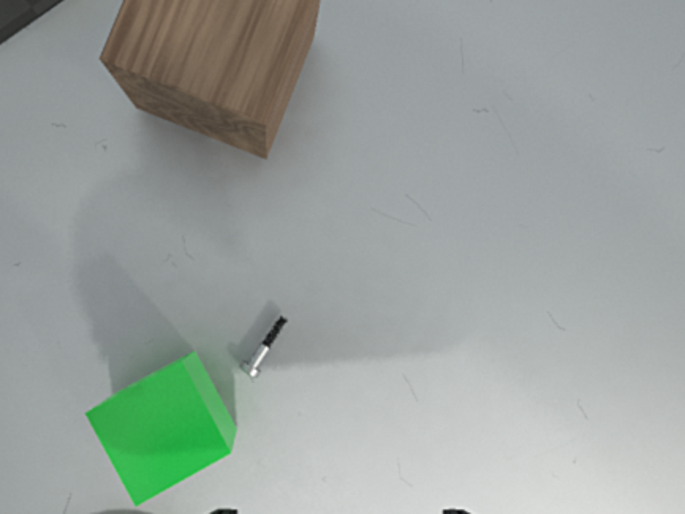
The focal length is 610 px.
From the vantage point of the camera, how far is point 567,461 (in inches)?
8.99

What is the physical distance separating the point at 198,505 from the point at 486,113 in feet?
0.577

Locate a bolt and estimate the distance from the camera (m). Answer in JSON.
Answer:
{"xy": [263, 350], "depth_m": 0.212}

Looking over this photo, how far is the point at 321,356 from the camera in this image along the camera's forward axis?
220 millimetres

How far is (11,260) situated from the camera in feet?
0.686

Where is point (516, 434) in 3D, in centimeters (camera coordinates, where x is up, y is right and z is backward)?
(-6.6, 6.4, -22.7)

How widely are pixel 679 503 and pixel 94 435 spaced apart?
0.217 meters

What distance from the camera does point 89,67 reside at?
0.215 metres

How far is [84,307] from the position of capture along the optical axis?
0.211 meters

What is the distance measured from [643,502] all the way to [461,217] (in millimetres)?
128

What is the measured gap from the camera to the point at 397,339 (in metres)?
0.223

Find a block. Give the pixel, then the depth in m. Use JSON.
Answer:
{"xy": [163, 427], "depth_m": 0.182}

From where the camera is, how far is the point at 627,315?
0.767ft

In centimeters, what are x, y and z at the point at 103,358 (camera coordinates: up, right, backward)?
(-3.5, -8.2, -21.1)

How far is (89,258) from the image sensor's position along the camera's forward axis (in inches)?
8.35
